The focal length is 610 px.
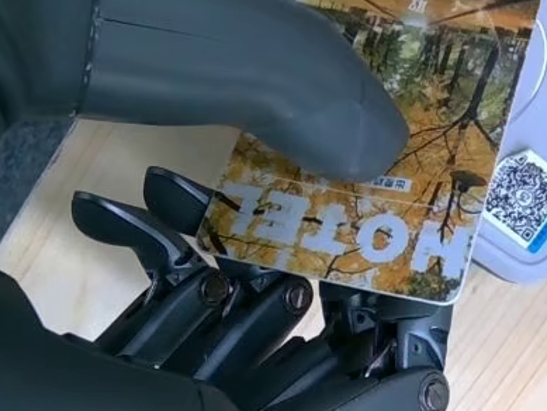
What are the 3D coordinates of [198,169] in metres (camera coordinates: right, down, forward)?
(-0.021, -0.010, 0.192)

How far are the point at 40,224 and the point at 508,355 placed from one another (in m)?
0.154

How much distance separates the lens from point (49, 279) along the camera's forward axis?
0.199 m

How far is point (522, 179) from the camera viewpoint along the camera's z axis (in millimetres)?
159

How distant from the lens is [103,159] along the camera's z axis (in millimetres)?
194

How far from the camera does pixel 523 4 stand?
0.125 metres

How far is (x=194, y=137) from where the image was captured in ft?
0.628

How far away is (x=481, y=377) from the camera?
193 millimetres

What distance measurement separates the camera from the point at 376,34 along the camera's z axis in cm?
13.3

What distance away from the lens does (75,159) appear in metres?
0.194

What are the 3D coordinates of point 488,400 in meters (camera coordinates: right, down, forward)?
(0.074, 0.067, 0.195)

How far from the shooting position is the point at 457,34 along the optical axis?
5.06 inches

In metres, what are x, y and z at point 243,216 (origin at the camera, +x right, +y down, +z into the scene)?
(-0.006, 0.002, 0.136)
